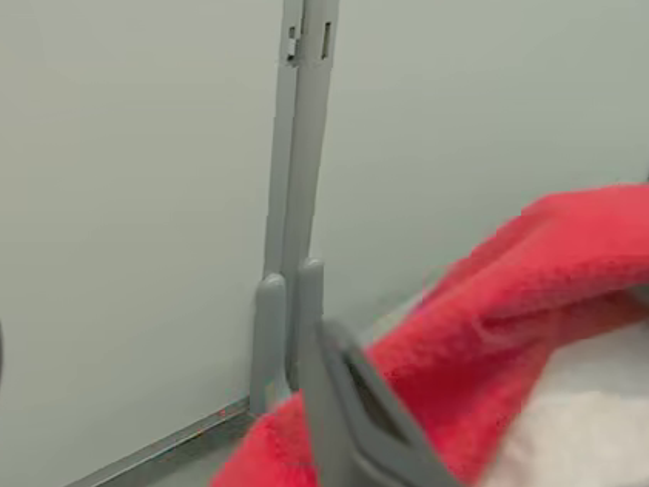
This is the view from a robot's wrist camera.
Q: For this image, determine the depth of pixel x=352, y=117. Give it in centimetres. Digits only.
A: 87.4
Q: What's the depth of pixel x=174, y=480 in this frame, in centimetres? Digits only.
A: 86.4
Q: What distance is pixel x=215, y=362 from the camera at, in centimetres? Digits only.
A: 84.4
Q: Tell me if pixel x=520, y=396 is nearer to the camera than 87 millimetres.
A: nope
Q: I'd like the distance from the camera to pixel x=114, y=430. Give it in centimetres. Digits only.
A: 75.4
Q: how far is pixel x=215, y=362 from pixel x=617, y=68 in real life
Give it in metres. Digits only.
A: 0.840
